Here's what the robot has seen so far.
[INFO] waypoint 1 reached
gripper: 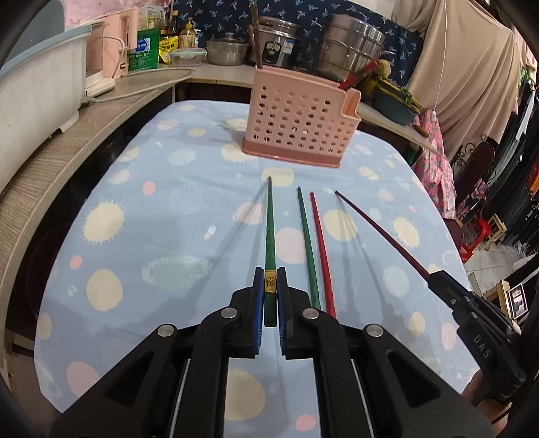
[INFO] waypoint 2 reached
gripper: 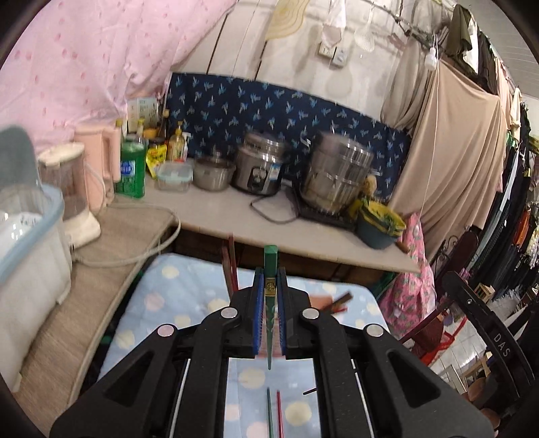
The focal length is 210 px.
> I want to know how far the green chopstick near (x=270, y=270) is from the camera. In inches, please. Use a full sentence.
The range from the camera to the green chopstick near (x=270, y=270) is 4.4 in.
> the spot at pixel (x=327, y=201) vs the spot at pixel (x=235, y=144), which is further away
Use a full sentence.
In terms of distance to the camera, between the spot at pixel (x=327, y=201) and the spot at pixel (x=235, y=144) the larger belongs to the spot at pixel (x=235, y=144).
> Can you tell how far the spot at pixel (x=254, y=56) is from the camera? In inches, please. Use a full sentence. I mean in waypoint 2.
From the lens, the spot at pixel (x=254, y=56) is about 36.1 in away.
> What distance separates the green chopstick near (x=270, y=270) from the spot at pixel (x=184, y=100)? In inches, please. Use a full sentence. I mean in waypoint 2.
Measured in 3D, the distance from the green chopstick near (x=270, y=270) to the spot at pixel (x=184, y=100) is 46.8 in.
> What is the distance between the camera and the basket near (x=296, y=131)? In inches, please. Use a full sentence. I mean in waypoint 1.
Relative to the camera, the basket near (x=296, y=131) sits at a depth of 12.2 in.
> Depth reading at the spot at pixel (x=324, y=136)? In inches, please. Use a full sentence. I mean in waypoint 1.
The spot at pixel (x=324, y=136) lies at roughly 12.7 in from the camera.
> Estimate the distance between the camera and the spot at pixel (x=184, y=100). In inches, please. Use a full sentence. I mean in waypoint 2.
The image puts the spot at pixel (x=184, y=100) at a depth of 37.5 in.
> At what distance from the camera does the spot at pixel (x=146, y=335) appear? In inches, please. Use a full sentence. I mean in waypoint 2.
From where the picture was taken, the spot at pixel (x=146, y=335) is about 12.3 in away.
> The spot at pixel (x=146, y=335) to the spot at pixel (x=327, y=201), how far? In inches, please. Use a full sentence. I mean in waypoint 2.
From the spot at pixel (x=146, y=335) to the spot at pixel (x=327, y=201) it is 31.1 in.
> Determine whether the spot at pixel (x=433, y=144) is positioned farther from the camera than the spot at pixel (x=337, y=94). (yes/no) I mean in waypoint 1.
Yes.
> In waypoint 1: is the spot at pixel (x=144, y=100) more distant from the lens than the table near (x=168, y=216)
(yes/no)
Yes.
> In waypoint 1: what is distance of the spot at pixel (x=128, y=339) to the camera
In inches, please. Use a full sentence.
The camera is separated from the spot at pixel (x=128, y=339) by 5.3 in.
